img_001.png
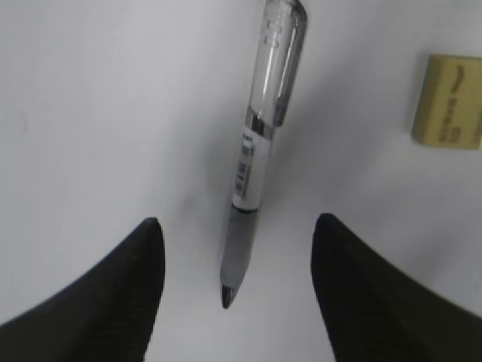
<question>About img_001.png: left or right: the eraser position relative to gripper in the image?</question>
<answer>Right.</answer>
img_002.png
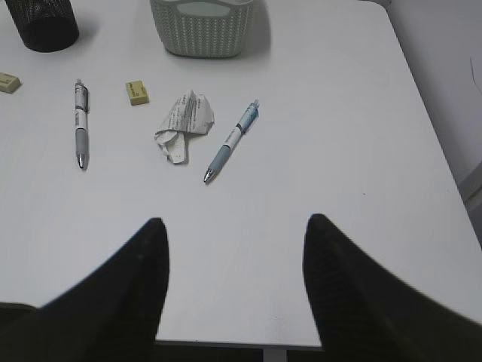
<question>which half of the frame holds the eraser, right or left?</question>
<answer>Left.</answer>
